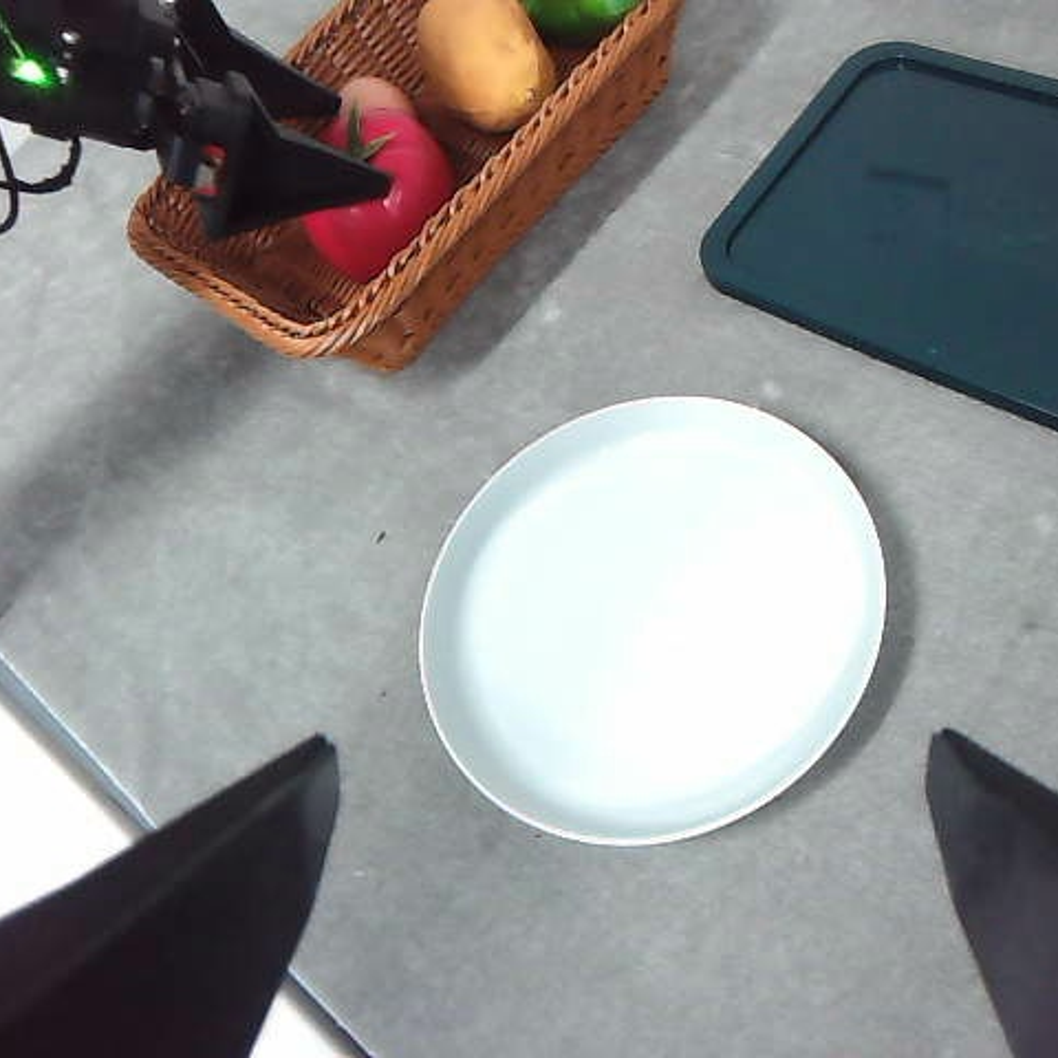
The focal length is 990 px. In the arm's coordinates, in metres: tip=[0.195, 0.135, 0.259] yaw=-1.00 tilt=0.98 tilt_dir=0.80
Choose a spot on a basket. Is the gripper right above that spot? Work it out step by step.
Basket: pixel (439, 250)
Where the gripper would land: (869, 1012)
Offset right in the picture ≈ -0.143 m
Offset up in the picture ≈ 0.303 m
Picture right, in the arm's axes = (cos(yaw), sin(yaw)) = (cos(-1.00), sin(-1.00)) = (0.540, -0.841)
Picture up, in the arm's axes = (-sin(yaw), cos(yaw)) = (0.841, 0.540)
Move = offset right × picture right + offset up × picture up = -0.143 × (0.540, -0.841) + 0.303 × (0.841, 0.540) = (0.178, 0.284) m
New position = tip + move = (0.195, 0.135) + (0.178, 0.284) = (0.373, 0.419) m
Distance to move = √(0.178² + 0.284²) = 0.335 m
Lined up (within 0.02 m)? 0.335 ≥ 0.02, so no
